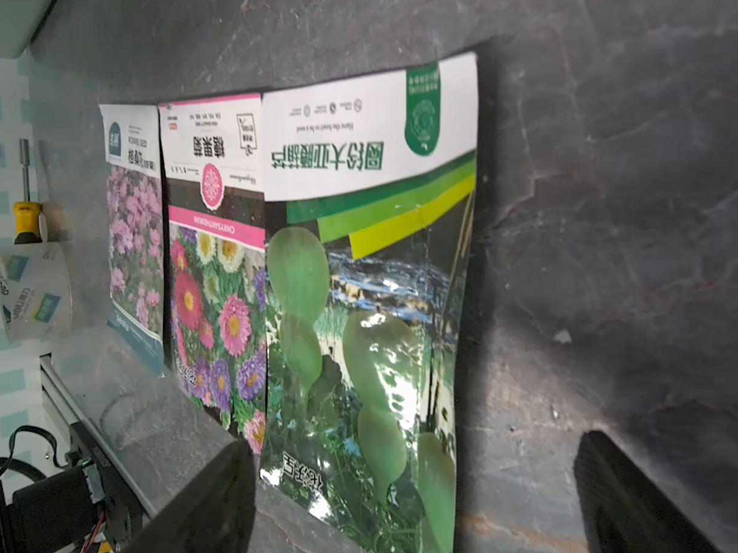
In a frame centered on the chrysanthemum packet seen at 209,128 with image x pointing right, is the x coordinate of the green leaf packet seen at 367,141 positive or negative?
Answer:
positive
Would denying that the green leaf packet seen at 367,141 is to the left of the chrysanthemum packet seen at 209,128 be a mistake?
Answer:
no
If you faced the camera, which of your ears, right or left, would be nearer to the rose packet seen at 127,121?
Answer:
right
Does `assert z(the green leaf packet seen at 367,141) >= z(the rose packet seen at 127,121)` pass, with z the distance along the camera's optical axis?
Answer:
no
